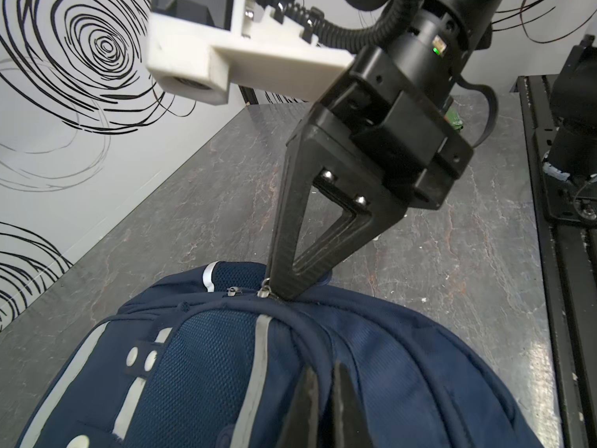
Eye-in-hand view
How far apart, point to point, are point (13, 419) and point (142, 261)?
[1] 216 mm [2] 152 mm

1

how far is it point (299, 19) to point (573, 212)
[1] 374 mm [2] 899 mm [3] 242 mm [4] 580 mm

1

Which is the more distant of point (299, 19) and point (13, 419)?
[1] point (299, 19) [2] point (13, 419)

2

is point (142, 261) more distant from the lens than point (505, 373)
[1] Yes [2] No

1

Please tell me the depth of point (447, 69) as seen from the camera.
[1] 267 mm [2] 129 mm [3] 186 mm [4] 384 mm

2

